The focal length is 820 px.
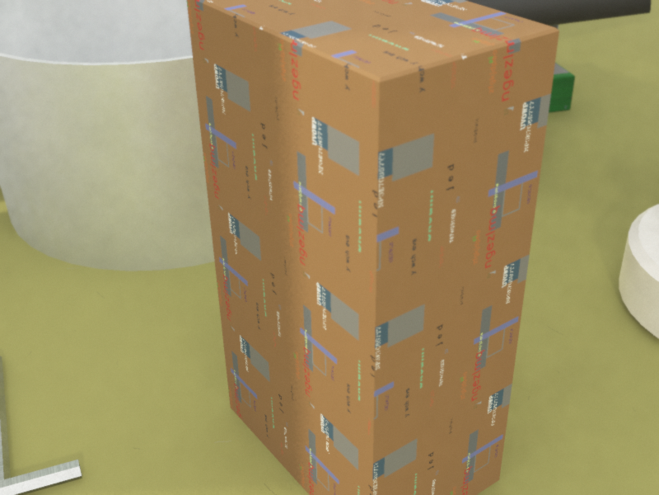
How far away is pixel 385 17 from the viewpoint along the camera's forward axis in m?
0.23

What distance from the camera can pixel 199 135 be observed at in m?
0.40

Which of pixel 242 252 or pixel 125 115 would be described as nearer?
pixel 242 252

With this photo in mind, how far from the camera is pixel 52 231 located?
439mm

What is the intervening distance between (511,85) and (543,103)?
0.02 meters

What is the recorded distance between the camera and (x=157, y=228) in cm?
42.5

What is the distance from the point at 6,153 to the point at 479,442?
288 mm

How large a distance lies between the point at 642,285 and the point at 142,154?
0.25m

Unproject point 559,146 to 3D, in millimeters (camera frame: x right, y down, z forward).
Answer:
(158, -69, 562)

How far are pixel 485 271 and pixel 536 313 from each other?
0.17m

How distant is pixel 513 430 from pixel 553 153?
26.8cm

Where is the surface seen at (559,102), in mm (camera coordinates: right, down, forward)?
(171, -107, 608)

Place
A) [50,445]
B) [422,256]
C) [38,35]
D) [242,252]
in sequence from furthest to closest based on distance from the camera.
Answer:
[38,35]
[50,445]
[242,252]
[422,256]

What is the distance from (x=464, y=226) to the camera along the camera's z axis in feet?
0.76

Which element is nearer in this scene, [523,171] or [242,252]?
[523,171]

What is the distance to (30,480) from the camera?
307 millimetres

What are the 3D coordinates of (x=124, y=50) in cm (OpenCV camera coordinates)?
(-14.1, -13.5, 56.3)

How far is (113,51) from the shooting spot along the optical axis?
56.0 centimetres

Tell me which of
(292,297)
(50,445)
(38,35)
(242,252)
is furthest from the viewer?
(38,35)

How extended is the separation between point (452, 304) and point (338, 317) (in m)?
0.03

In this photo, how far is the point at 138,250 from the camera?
43.2cm

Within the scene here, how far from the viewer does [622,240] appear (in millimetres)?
457

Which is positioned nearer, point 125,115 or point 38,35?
point 125,115
